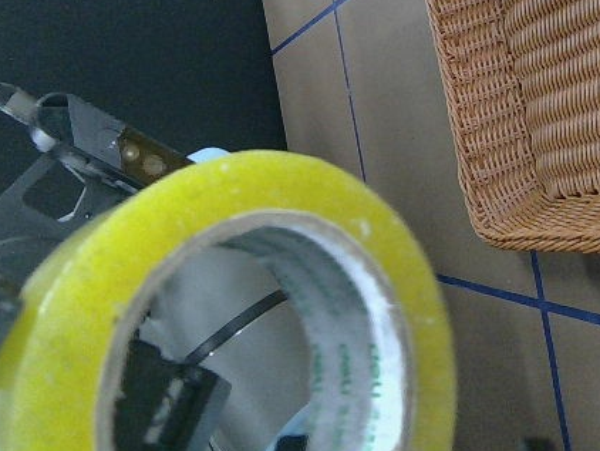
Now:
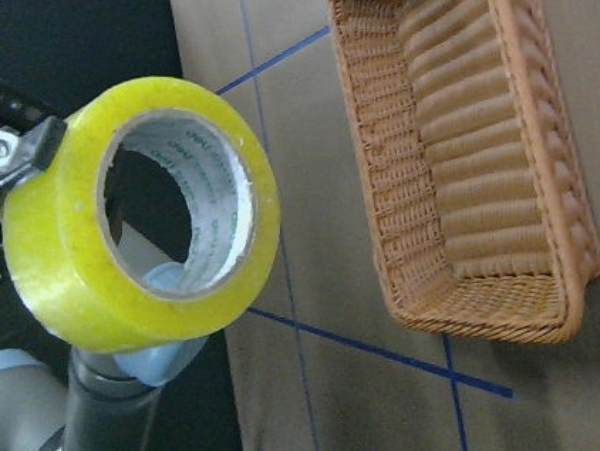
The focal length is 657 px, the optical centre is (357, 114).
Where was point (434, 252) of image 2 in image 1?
[524, 171]
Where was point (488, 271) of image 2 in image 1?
[585, 187]
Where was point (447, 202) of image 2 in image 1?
[539, 117]
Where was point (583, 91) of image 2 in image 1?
out of view
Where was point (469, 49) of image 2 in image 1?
out of view
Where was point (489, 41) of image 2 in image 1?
out of view
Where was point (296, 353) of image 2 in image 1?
hidden
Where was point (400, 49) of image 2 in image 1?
out of view
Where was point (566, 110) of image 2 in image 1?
out of view
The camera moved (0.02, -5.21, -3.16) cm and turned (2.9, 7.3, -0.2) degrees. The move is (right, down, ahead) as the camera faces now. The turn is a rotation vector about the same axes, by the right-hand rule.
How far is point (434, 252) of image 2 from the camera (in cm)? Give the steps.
In image 1: (524, 171)
Lens distortion: small
Corrected for the turn = (524, 171) rotated by (-2.9, -7.3, 0.2) degrees = (438, 203)
Disparity in y = 203 - 252 = -49 px
Pixels from centre = 203 - 114 = 89 px
Depth = (focal length * move down - pixels from centre * move ahead) / disparity = (657 * (-5.21) - 89 * (-3.16)) / (-49) = (-3422.97 - (-281.24)) / (-49) = -3141.73 / (-49) = 64.1 cm
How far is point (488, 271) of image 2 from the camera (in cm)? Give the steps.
In image 1: (585, 187)
Lens distortion: small
Corrected for the turn = (585, 187) rotated by (-2.9, -7.3, 0.2) degrees = (496, 218)
Disparity in y = 218 - 271 = -53 px
Pixels from centre = 218 - 114 = 104 px
Depth = (focal length * move down - pixels from centre * move ahead) / disparity = (657 * (-5.21) - 104 * (-3.16)) / (-53) = (-3422.97 - (-328.64)) / (-53) = -3094.33 / (-53) = 58.4 cm
